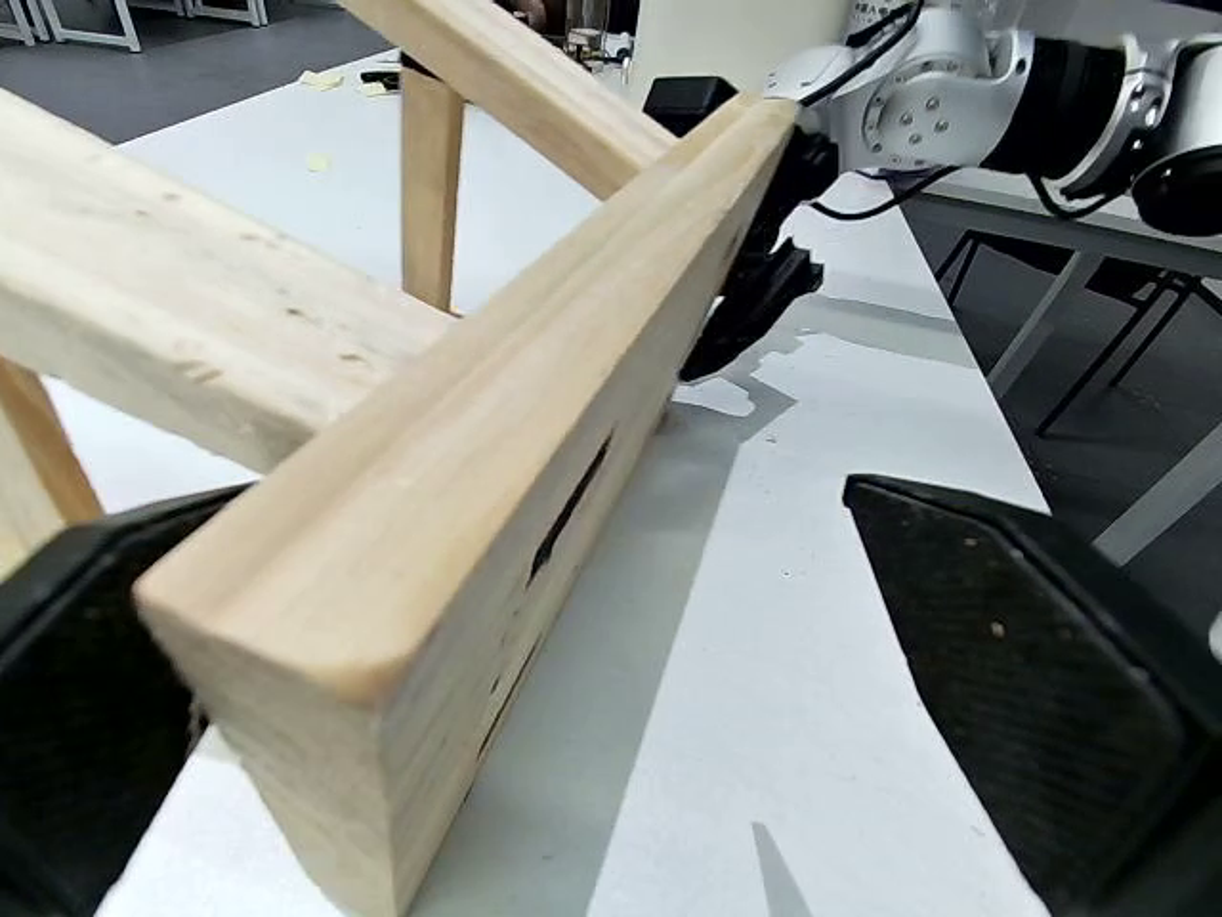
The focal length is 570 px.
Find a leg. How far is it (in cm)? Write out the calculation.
Pixel: (430, 104)
Endpoints: (403, 190), (457, 190)
Apparent size = 457 - 403 = 54 px
True size: about 2.3 cm
Distance from the camera = focal length * true size / apparent size = 570 * 2.3 / 54 = 24.3 cm
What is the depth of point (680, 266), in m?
0.130
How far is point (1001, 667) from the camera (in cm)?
6.3
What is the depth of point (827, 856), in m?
0.164
